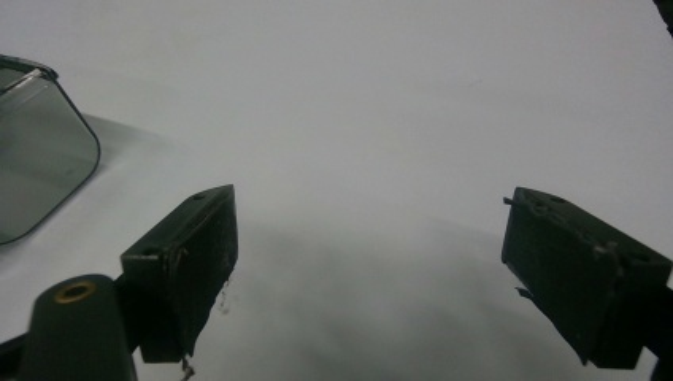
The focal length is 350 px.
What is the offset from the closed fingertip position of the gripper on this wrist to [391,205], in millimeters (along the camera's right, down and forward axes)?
(15, 0, 37)

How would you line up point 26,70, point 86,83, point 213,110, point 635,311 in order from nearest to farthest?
point 635,311 < point 26,70 < point 213,110 < point 86,83

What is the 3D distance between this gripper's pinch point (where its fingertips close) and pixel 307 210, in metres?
0.043

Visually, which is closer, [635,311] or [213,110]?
[635,311]

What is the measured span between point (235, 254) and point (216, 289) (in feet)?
0.046

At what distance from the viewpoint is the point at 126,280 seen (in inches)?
2.47

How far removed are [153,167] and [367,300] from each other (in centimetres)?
12.1

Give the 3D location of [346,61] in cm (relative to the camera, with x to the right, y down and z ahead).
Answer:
(0.7, -8.4, 22.3)

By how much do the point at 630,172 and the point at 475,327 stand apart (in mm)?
112

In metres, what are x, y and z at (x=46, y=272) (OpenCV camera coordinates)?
(-0.113, 0.032, 0.133)

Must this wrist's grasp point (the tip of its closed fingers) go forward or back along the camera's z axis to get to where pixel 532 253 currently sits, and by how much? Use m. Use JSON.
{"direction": "back", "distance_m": 0.030}

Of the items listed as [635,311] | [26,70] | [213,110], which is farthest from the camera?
[213,110]

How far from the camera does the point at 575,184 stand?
154 mm

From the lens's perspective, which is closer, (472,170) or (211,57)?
(472,170)

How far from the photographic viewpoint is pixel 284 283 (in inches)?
5.06

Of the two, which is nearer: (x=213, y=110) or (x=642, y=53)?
(x=213, y=110)

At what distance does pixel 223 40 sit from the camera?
9.69 inches

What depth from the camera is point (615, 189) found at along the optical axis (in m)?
0.151

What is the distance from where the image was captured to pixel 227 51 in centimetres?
23.6

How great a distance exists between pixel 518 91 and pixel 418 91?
58 millimetres

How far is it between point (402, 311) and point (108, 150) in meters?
0.164

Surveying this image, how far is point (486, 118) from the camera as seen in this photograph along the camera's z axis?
184mm

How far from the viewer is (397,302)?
123mm

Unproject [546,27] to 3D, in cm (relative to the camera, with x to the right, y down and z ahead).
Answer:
(15.1, -11.6, 24.4)

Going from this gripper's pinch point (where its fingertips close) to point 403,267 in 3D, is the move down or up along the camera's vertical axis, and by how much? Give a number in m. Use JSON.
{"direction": "down", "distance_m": 0.023}

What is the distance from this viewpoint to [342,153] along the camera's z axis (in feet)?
0.560

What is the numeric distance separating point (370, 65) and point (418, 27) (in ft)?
0.206
